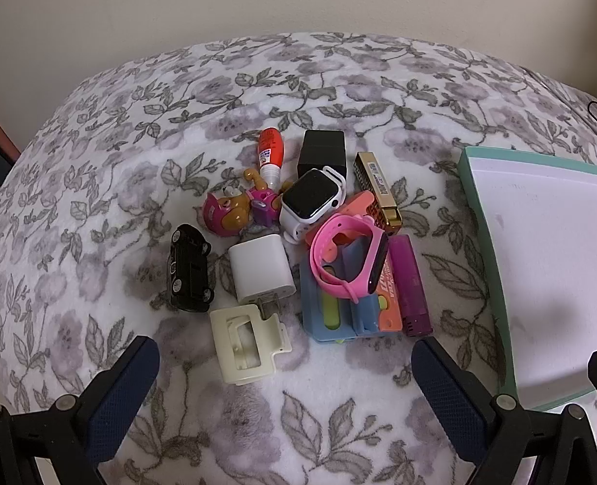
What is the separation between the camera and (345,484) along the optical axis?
0.497 feet

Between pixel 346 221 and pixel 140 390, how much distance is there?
0.170m

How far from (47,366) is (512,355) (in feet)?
1.364

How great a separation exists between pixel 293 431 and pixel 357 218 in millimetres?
155

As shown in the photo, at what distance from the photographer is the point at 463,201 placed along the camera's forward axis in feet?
0.809

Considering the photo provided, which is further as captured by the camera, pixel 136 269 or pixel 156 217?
pixel 156 217

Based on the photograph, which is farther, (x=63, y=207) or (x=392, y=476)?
(x=63, y=207)

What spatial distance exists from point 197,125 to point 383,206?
0.238m

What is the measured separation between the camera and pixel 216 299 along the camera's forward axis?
230 millimetres

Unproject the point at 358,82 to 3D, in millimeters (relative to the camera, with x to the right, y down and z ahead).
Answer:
(81, -211, 347)

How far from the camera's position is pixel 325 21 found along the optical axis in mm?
432

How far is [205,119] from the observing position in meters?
0.348

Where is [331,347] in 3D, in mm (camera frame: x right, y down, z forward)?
(24, 74, 203)

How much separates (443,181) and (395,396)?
0.195 meters

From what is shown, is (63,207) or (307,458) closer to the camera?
(307,458)

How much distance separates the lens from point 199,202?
11.02 inches

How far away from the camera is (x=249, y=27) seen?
0.467 meters

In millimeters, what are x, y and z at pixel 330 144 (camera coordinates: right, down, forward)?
(30, -89, 260)

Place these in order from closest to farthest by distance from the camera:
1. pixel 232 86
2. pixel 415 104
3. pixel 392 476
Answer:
pixel 392 476 < pixel 415 104 < pixel 232 86

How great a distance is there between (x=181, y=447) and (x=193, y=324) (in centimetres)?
10.1

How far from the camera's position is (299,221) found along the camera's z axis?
0.691 ft

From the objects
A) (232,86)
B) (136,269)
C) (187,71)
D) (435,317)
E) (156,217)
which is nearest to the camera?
(435,317)

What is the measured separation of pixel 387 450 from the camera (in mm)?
160
